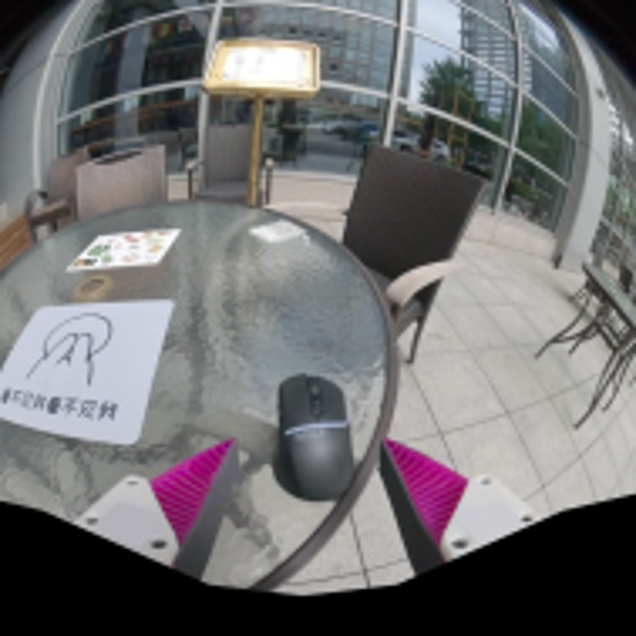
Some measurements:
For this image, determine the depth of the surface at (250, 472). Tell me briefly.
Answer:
20.6 centimetres.
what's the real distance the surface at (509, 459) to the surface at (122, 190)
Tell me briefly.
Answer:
Around 221.8 centimetres.
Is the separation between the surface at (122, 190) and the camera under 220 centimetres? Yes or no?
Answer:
Yes
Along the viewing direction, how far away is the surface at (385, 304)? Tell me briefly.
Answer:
About 41.8 centimetres.
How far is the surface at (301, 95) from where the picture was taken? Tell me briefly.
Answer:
Around 87.8 centimetres.
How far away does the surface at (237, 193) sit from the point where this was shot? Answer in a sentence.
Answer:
It's about 196.8 centimetres away.
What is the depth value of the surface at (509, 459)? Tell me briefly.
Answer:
Estimated at 101.1 centimetres.
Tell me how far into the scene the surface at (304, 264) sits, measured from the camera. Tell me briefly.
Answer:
About 48.0 centimetres from the camera.
